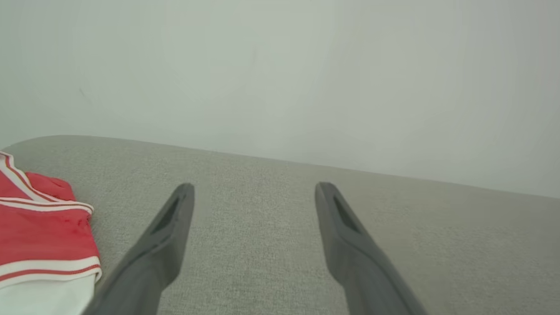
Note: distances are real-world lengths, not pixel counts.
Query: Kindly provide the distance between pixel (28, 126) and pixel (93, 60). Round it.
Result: About 8 inches
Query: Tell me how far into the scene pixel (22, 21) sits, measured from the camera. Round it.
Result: About 20 inches
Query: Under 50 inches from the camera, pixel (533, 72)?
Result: Yes
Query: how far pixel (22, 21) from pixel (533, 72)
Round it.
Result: About 38 inches
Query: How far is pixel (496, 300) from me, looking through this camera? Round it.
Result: About 11 inches
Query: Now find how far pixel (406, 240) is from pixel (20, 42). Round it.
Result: About 28 inches
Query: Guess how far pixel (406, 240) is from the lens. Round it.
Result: About 13 inches
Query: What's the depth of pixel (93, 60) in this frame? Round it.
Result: About 22 inches
